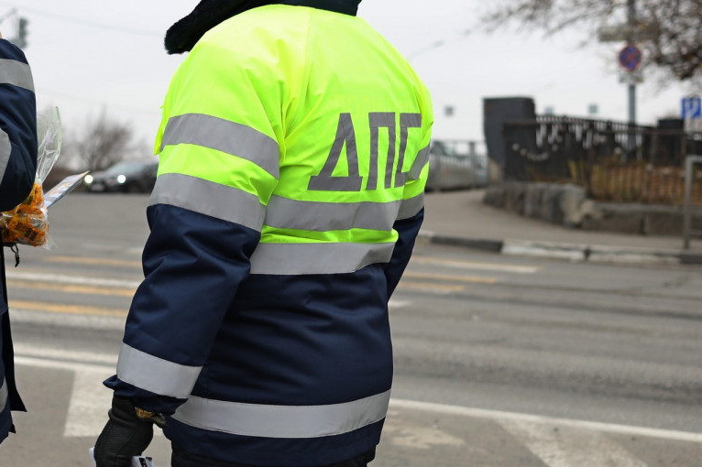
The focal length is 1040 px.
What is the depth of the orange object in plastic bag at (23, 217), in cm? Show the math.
Endpoints: (35, 182), (35, 246)
Actual size: about 16.8 cm
Apparent size = 246 - 182 = 64 px
Depth = focal length * actual size / apparent size = 1040 * 16.8 / 64 = 273.0 cm
